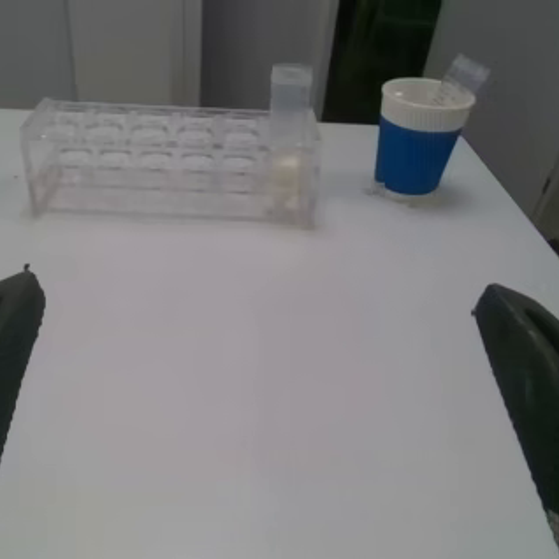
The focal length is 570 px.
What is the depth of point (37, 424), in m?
0.313
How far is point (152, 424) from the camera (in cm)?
31.7
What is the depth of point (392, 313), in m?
0.396
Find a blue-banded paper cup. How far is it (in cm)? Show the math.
Position in the image: (421, 120)
Opposite edges: (391, 190), (434, 80)
Span in the image = sqrt((434 - 391)^2 + (190 - 80)^2) = 118 px
Actual span: about 10.3 cm
Distance = focal length * actual span / span in the image = 570 * 10.3 / 118 = 49.8 cm
